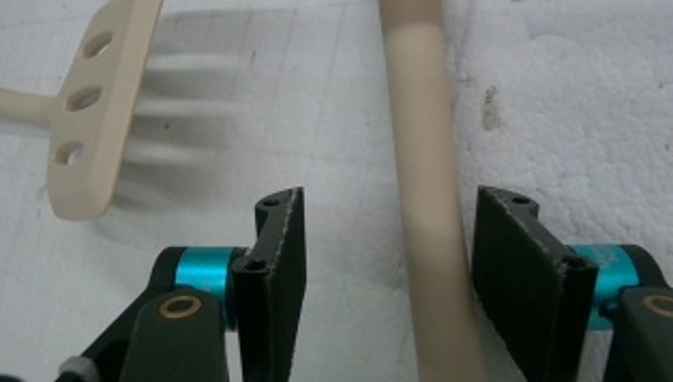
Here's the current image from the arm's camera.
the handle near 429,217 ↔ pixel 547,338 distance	1.3 inches
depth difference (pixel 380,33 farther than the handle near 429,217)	1.6 inches
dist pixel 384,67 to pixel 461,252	2.4 inches
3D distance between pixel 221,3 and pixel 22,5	6.3 inches
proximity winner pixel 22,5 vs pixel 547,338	Pixel 547,338
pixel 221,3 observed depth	6.8 inches
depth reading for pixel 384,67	5.1 inches
